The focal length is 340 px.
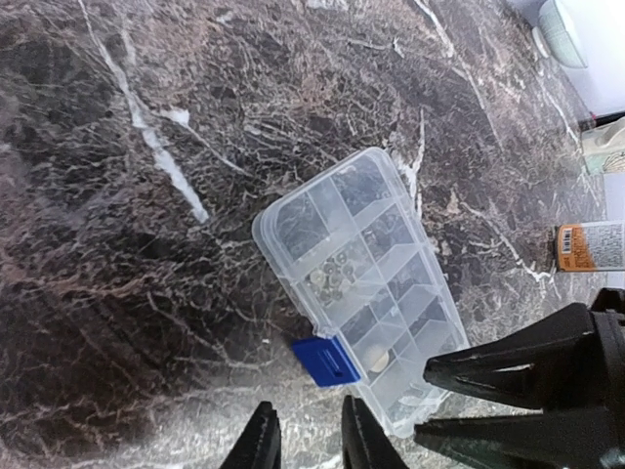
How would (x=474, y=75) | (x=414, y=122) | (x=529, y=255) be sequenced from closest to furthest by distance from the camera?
(x=414, y=122)
(x=474, y=75)
(x=529, y=255)

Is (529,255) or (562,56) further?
(562,56)

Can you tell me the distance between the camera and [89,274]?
9.8 centimetres

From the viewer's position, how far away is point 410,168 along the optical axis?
0.176m

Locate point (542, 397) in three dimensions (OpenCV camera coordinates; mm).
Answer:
(123, 83, 128)

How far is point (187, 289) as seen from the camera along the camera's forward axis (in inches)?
4.55

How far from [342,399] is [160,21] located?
0.188 m

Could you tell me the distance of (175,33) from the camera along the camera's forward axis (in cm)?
11.6

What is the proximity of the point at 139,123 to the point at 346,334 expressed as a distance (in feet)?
0.396

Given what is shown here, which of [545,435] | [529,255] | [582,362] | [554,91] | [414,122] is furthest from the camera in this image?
[554,91]

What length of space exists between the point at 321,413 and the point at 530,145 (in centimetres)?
30.7

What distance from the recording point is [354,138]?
0.517 feet

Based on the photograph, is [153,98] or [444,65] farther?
[444,65]

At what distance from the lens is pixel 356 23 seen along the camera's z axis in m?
0.166

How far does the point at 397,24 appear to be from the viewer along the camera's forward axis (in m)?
0.185

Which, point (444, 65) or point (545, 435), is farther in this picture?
point (444, 65)

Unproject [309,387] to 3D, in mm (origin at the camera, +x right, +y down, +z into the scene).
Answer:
(2, 66, 137)

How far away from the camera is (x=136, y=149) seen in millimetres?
109

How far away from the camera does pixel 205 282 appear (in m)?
0.119

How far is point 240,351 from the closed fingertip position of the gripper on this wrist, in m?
0.042

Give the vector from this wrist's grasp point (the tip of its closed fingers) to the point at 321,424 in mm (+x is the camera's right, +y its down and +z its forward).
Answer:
(6, 33, 46)

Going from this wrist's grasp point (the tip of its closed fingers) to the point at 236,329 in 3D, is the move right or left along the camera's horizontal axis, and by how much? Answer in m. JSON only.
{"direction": "left", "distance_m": 0.028}

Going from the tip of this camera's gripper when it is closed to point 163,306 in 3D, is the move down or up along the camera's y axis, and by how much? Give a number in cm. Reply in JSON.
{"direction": "up", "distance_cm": 2.9}

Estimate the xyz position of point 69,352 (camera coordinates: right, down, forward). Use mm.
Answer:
(-81, 40, 92)

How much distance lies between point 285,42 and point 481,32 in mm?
232

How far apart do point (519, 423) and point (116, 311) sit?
0.149 m

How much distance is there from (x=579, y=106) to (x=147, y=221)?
2.282ft
